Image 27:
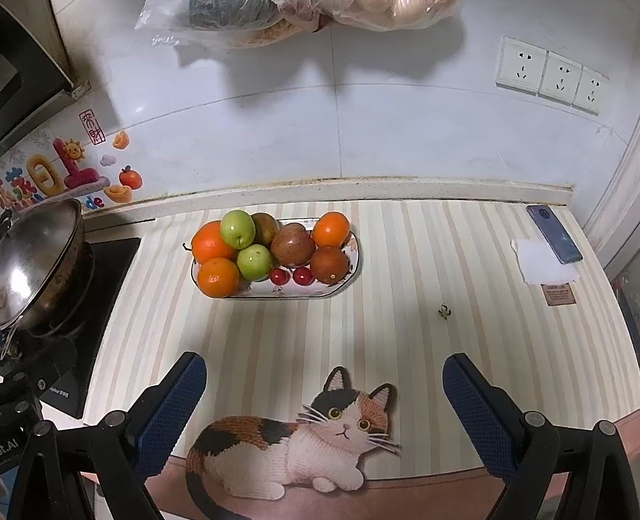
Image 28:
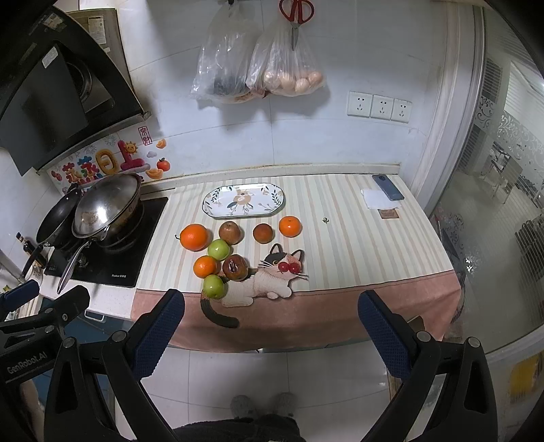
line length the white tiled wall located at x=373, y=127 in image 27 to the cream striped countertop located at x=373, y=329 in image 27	33.4 centimeters
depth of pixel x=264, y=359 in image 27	40.1 centimeters
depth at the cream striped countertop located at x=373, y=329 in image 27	41.5 centimeters
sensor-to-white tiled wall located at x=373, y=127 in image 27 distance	47.1 centimeters
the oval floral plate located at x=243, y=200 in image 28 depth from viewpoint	73.4 centimeters
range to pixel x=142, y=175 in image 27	54.4 centimeters
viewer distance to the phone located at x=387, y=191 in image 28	72.9 centimeters
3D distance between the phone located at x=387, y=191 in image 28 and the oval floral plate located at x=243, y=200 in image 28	55.8 centimeters
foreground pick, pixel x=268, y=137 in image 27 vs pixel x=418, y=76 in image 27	pixel x=418, y=76 in image 27
